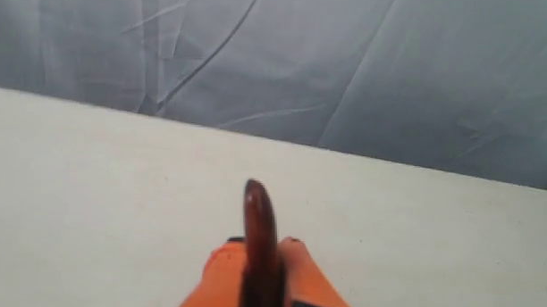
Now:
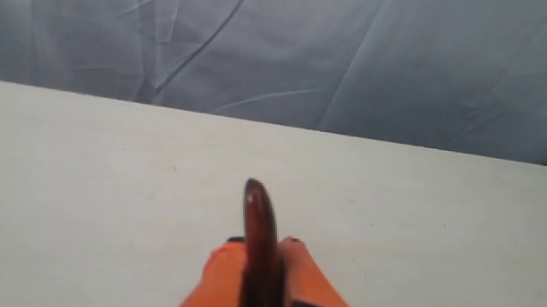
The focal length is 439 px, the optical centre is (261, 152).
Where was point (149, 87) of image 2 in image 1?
[151, 103]
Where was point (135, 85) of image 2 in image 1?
[137, 100]
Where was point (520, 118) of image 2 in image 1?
[521, 141]
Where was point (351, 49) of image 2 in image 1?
[351, 69]
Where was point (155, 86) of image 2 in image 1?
[156, 101]
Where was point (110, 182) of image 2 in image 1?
[105, 190]
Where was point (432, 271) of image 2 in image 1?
[427, 289]
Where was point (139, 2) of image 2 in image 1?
[144, 19]
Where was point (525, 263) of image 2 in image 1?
[523, 285]
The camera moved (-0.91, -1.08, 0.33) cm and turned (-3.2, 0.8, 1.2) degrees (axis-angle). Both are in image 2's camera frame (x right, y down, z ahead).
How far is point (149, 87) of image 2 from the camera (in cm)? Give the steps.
Match in image 1: (151, 103)
Lens distortion: small
Corrected for the turn = (151, 103) rotated by (3.2, -0.8, -1.2) degrees = (142, 80)
Shift in x = 142 - 149 = -7 px, too small to triangulate
Depth by eye ≈ 57.9 cm
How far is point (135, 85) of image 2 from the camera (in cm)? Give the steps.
Match in image 1: (137, 100)
Lens distortion: small
Corrected for the turn = (137, 100) rotated by (3.2, -0.8, -1.2) degrees = (128, 77)
Shift in y = 77 - 85 = -8 px, too small to triangulate
Depth by eye ≈ 57.3 cm
